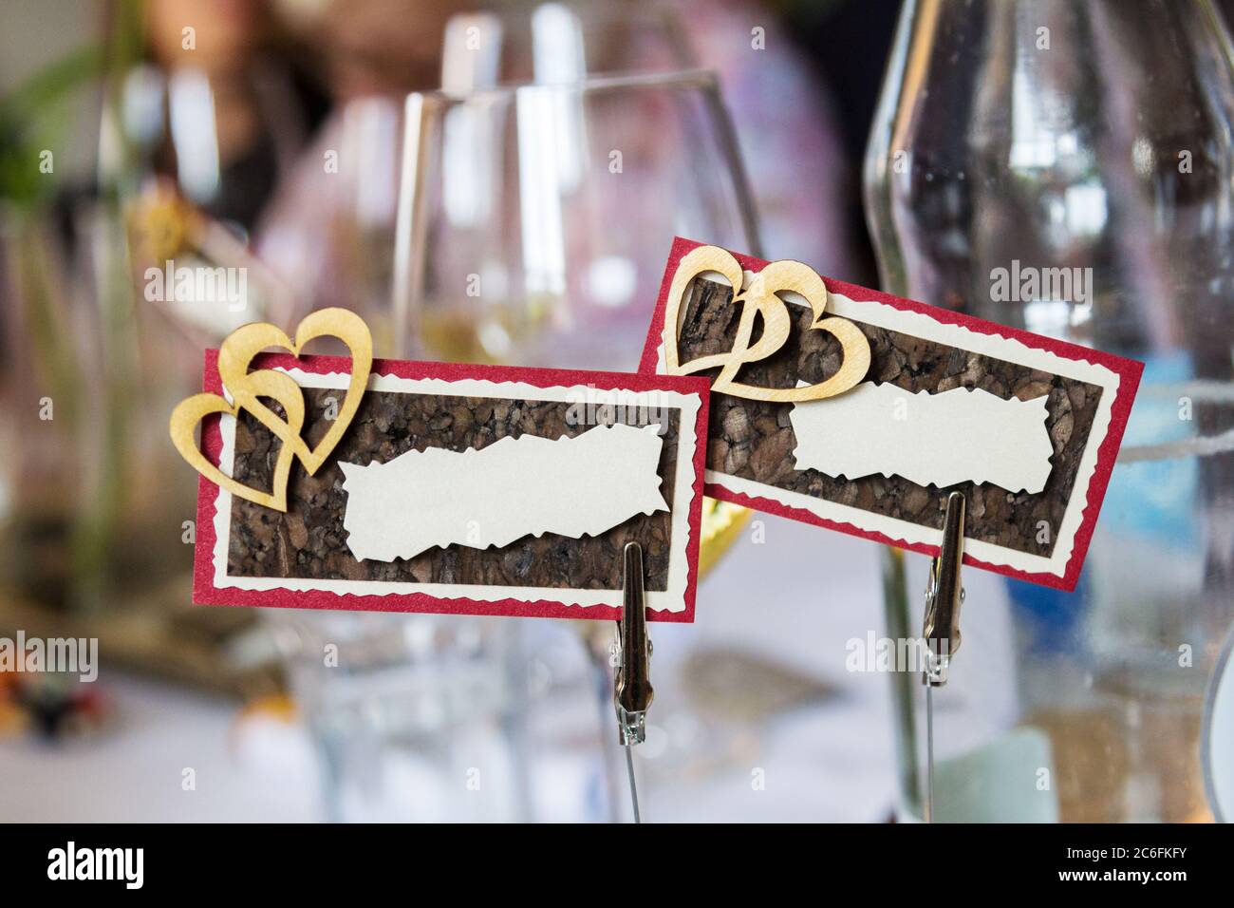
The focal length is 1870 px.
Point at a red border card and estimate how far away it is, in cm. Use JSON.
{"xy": [426, 598], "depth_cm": 31.7}
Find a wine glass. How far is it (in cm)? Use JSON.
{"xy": [560, 236], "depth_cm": 47.2}
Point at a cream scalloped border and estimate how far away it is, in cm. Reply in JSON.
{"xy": [482, 591], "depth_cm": 31.7}
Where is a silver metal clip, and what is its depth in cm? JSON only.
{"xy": [633, 653], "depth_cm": 31.3}
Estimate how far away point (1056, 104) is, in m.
0.35
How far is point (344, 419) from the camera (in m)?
0.31
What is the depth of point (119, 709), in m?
0.64
